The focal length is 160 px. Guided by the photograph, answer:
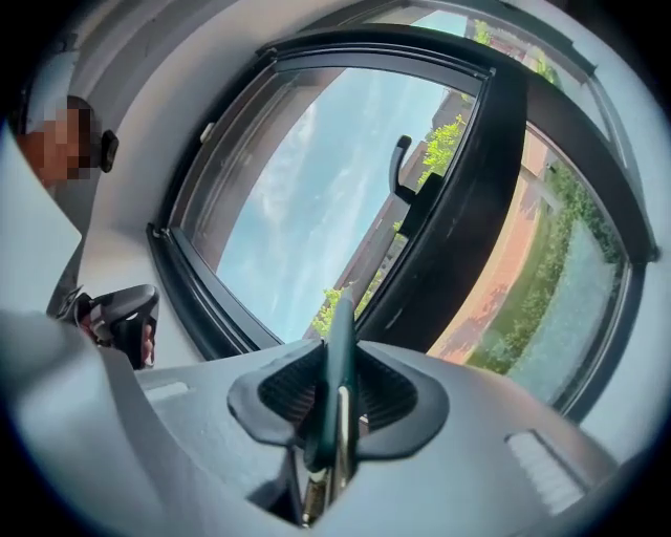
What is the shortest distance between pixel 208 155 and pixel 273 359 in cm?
72.5

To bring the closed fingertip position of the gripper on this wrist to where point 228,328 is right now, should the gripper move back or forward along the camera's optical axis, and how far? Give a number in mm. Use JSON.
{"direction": "forward", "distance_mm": 192}

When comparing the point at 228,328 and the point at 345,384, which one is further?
the point at 228,328

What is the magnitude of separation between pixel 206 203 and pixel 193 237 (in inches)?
5.45

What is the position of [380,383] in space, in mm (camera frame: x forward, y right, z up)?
(73, 21, -62)

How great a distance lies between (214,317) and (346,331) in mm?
356

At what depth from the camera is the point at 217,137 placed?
39.8 cm

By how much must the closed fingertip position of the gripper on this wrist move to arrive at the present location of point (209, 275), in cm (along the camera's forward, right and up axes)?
(27.9, -37.1, 2.9)

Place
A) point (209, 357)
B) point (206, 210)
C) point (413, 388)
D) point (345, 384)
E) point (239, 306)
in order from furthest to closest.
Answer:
point (206, 210), point (239, 306), point (209, 357), point (345, 384), point (413, 388)

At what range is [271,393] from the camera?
5.5 centimetres

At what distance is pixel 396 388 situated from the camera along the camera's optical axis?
6.2cm

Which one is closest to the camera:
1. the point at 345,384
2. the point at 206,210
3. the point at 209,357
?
the point at 345,384

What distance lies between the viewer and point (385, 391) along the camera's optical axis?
6.9 centimetres

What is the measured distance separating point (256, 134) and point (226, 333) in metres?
0.62

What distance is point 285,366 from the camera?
6.4cm

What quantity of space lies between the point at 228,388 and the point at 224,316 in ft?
1.19

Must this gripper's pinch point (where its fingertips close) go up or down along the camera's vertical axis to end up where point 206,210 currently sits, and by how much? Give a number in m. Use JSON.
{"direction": "up", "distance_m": 0.264}

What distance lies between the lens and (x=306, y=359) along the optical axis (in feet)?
0.26

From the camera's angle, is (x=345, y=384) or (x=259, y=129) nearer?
(x=345, y=384)

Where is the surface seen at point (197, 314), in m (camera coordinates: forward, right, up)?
(0.296, -0.337, -0.111)

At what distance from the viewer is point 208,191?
466mm

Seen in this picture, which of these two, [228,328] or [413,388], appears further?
[228,328]

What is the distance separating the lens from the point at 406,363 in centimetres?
6.6

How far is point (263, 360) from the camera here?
0.217 ft

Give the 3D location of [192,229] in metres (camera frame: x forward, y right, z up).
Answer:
(0.484, -0.576, 0.146)

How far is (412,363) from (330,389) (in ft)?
0.15

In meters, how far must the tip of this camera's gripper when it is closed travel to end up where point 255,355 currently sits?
0.05
